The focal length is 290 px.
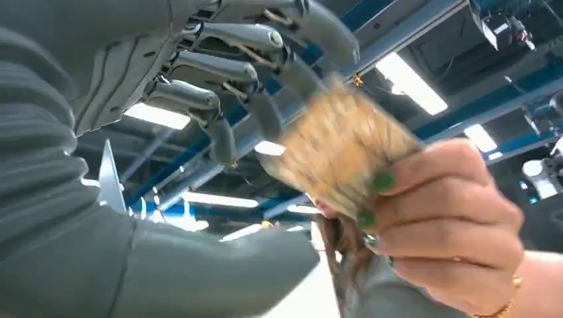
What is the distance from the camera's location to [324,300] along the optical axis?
415mm

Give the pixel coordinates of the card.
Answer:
[339, 146]
